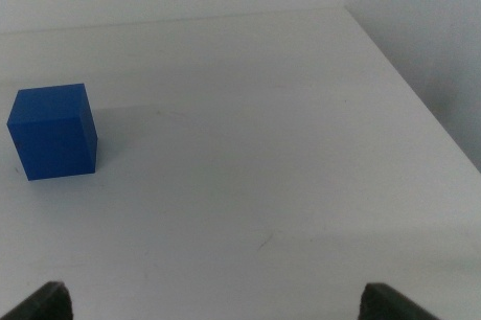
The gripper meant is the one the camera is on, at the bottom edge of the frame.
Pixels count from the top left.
After going 500 millimeters forward, am I still short of the blue cube seen at x=52, y=130?
[1] Yes [2] No
2
Left or right: where is the blue cube seen at x=52, y=130 relative to the jaws?
[1] left [2] right
1
